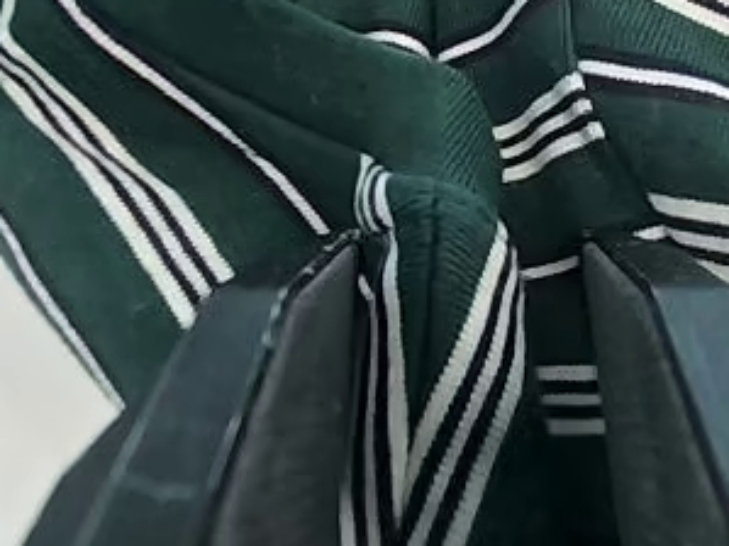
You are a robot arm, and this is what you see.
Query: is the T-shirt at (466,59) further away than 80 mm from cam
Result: yes
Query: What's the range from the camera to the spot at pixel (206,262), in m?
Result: 0.115 m
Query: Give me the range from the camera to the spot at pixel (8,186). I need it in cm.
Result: 13.0 cm
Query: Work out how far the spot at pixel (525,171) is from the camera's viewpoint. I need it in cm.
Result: 10.4 cm
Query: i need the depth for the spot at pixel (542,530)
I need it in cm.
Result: 9.0 cm
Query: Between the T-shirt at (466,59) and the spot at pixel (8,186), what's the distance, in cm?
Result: 7.8 cm
